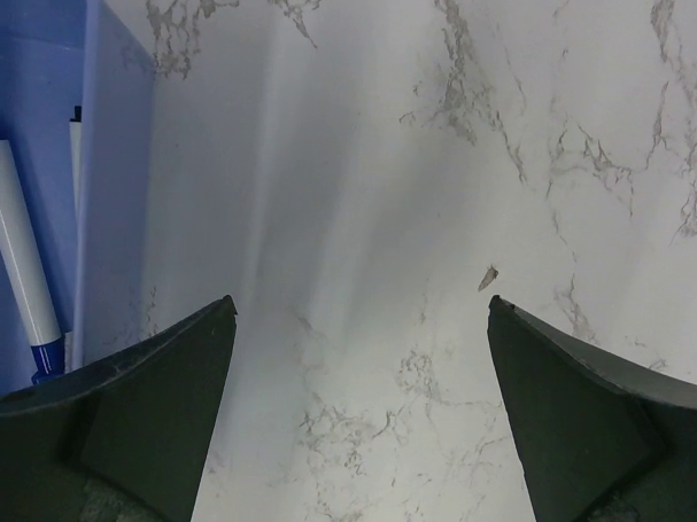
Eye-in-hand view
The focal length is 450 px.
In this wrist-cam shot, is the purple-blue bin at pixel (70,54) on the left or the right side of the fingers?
left
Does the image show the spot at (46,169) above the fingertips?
yes
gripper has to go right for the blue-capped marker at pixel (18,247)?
no
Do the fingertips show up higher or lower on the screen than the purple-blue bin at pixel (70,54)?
lower
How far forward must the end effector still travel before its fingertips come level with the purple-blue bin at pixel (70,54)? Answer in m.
0.061
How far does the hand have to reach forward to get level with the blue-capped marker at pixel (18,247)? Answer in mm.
18
